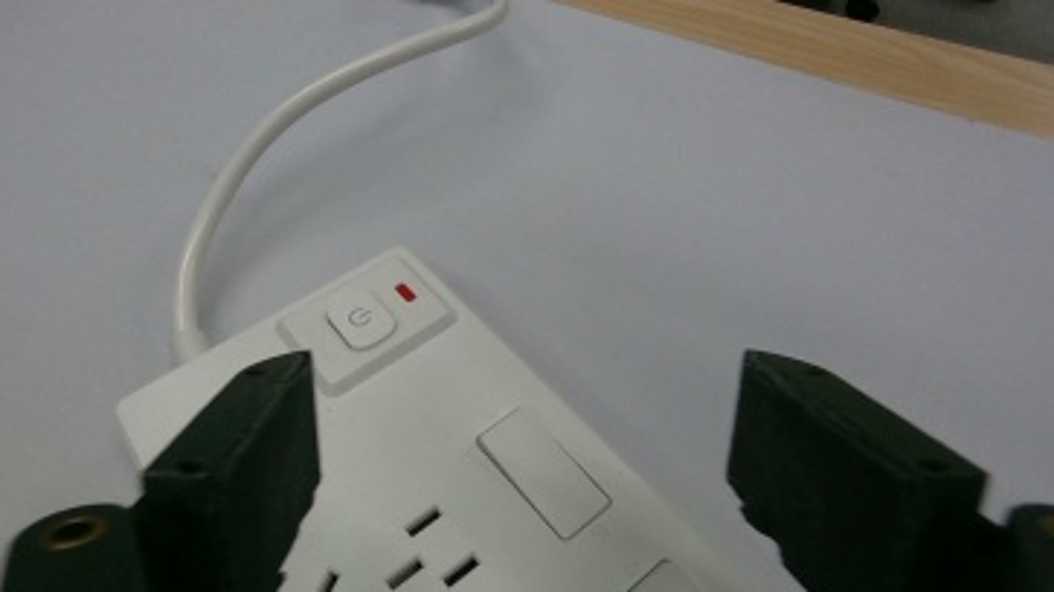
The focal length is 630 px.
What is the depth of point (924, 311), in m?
0.18
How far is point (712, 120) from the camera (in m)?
0.24
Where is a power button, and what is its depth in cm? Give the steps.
Position in the image: (361, 320)
Edge pixels: (342, 335), (377, 300)
Apparent size = √((377 - 342)² + (335 - 300)²) = 49 px
Actual size ≈ 1.3 cm
Distance = focal length · actual size / apparent size = 630 · 1.3 / 49 = 16.7 cm
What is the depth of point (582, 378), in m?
0.18
